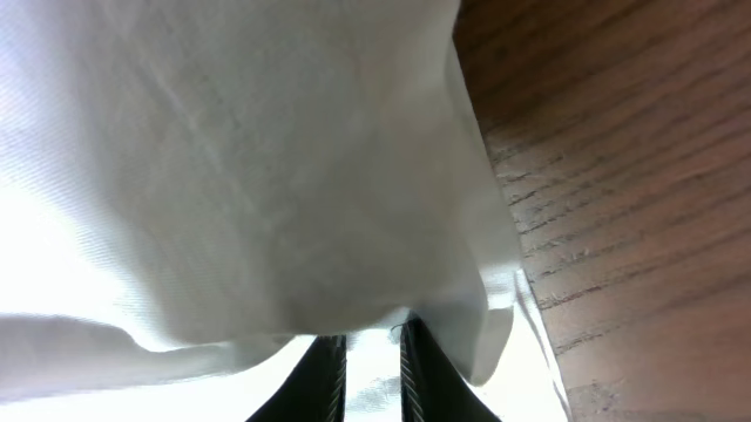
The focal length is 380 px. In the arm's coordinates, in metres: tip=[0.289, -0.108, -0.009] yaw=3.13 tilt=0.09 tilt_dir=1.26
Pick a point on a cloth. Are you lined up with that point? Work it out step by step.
Cloth: at (251, 204)
Going straight down, the gripper lands at: (371, 335)
Gap right in the image ≈ -0.025 m
Gap up in the image ≈ 0.039 m
Image right, in the arm's axes = (cos(yaw), sin(yaw)) = (cos(3.13), sin(3.13)) = (-1.000, 0.012)
Image up, in the arm's axes = (-sin(yaw), cos(yaw)) = (-0.012, -1.000)
Move = gap right * image right + gap up * image up = -0.025 * (-1.000, 0.012) + 0.039 * (-0.012, -1.000) = (0.025, -0.039) m
Goal = tip + move = (0.289, -0.108) + (0.025, -0.039) = (0.314, -0.147) m
Distance to move = sqrt(0.025^2 + (-0.039)^2) = 0.046 m
Lined up (within 0.02 m)? 0.046 >= 0.02, so no
